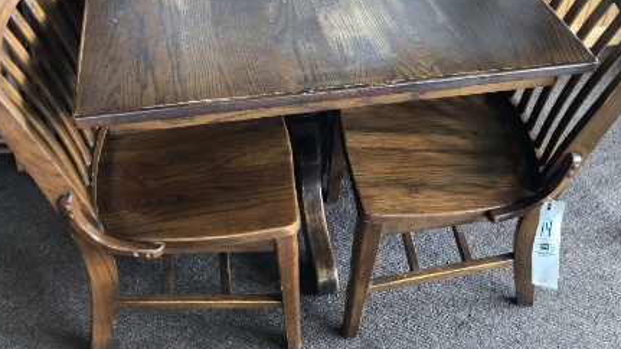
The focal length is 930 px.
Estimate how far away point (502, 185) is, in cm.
166.7
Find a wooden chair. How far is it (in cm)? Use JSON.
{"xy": [515, 126], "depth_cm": 178.0}
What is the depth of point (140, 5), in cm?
159.4
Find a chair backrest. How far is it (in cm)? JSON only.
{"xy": [20, 62], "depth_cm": 148.7}
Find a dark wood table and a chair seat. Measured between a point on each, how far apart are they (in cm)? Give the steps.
Dark wood table: pixel (300, 6), depth ≈ 159.9 cm
Chair seat: pixel (199, 185), depth ≈ 165.4 cm
Offset in the image plane ≈ 36.2 cm
Depth offset = 165.4 − 159.9 = 5.5 cm
Straight-line distance = √(offset in the image plane² + depth offset²) = √(36.2² + 5.5²) = 36.6 cm
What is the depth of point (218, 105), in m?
1.404
